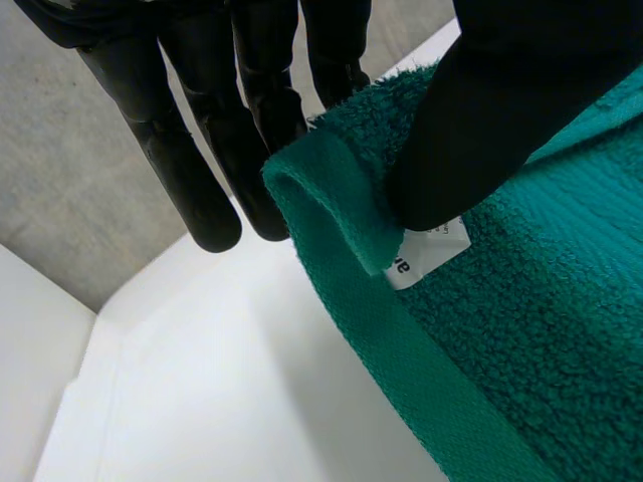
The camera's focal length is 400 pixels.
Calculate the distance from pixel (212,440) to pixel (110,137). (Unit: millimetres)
Approximately 413 mm.
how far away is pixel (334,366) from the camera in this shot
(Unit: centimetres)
Around 20.8 cm.
